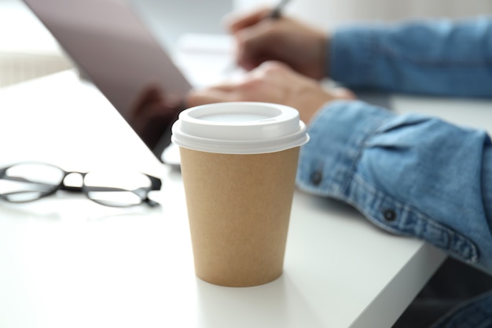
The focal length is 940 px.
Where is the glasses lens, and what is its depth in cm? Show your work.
Pixel: (117, 188)
Opposite edges: (84, 186), (149, 189)
Span in the image = √((149 - 84)² + (189 - 186)²) = 65 px
True span ≈ 5.0 cm
Depth = focal length · true span / span in the image = 940 · 5.0 / 65 = 72.3 cm
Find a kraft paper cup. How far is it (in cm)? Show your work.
Pixel: (239, 187)
Opposite edges: (237, 286), (240, 102)
Span in the image = √((240 - 237)² + (286 - 102)²) = 184 px
True span ≈ 11.3 cm
Depth = focal length · true span / span in the image = 940 · 11.3 / 184 = 57.7 cm
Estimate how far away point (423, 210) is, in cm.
65.7
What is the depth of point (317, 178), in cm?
71.4
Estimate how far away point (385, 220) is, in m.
0.662
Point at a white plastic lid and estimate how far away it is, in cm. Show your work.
Pixel: (239, 127)
Opposite edges: (173, 129), (305, 127)
Span in the image = √((305 - 173)² + (129 - 127)²) = 132 px
True span ≈ 7.9 cm
Depth = focal length · true span / span in the image = 940 · 7.9 / 132 = 56.3 cm
